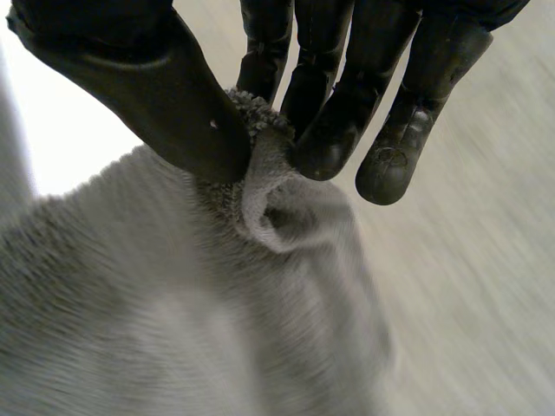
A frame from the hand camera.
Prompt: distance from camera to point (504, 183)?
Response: 19.9 in

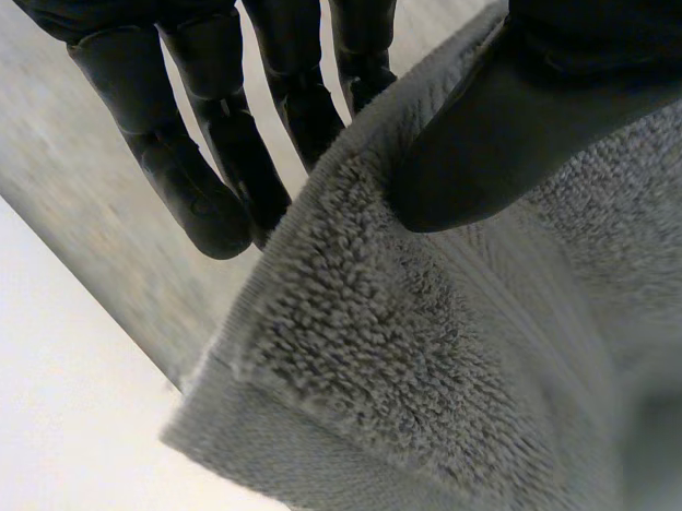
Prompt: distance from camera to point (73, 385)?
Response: 22.1 in

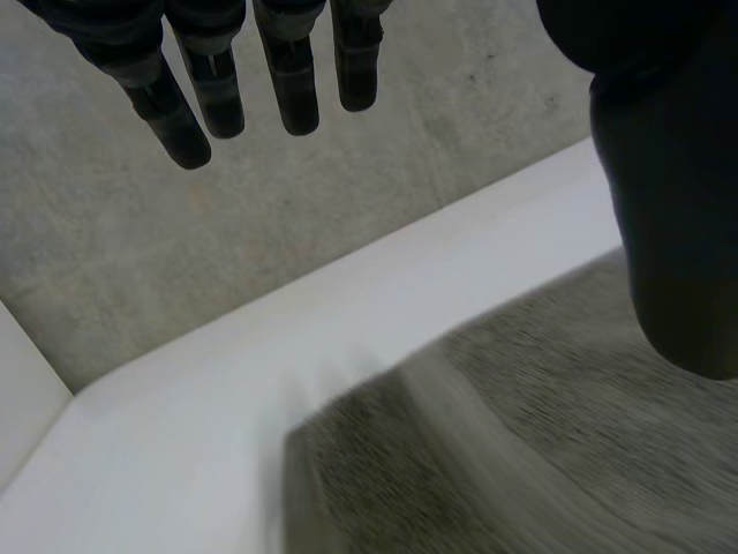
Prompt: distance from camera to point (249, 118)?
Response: 22.3 in

